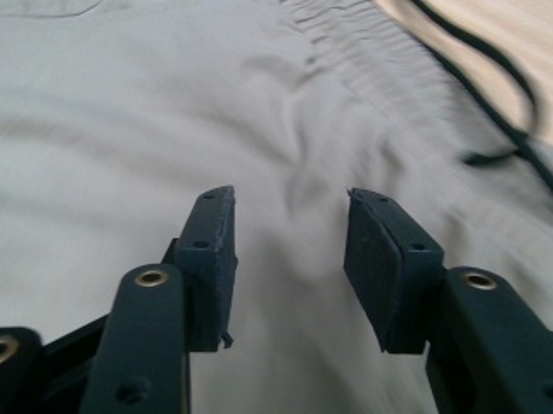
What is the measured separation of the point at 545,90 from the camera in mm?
190

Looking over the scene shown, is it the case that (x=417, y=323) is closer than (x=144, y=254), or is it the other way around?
(x=417, y=323)

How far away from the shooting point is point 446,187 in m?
0.159

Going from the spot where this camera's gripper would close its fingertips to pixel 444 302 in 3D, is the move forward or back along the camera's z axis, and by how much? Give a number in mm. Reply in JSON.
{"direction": "back", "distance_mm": 43}

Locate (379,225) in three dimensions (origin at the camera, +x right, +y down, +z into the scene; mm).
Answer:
(23, 4, 85)

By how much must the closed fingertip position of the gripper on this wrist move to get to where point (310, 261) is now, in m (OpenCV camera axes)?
(0.008, 0.013, 0.026)

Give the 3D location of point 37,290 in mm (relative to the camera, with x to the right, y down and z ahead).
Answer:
(-86, 30, 130)

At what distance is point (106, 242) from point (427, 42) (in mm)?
182

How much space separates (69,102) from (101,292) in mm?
90

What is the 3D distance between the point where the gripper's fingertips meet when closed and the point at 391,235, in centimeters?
3.8

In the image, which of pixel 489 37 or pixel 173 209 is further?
pixel 489 37

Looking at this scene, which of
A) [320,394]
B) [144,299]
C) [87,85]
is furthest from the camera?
[87,85]

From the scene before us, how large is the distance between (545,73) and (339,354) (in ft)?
0.582

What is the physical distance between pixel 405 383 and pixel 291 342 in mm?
38

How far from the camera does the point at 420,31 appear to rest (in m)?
0.199

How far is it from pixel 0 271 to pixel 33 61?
0.106 m

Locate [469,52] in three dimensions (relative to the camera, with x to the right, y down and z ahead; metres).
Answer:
(0.099, -0.079, 0.196)

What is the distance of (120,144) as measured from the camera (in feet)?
0.518

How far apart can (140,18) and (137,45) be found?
20 mm

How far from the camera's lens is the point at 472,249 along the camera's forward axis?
5.61 inches

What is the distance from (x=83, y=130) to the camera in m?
0.157

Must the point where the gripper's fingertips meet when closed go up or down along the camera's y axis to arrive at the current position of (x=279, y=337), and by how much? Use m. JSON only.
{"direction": "down", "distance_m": 0.039}

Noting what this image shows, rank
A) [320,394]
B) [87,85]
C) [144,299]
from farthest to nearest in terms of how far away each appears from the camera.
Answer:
[87,85], [320,394], [144,299]

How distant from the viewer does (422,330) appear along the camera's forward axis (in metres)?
0.079

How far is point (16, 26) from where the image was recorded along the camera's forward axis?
0.602 ft

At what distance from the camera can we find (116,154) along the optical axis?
156 millimetres

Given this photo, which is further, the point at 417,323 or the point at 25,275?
the point at 25,275
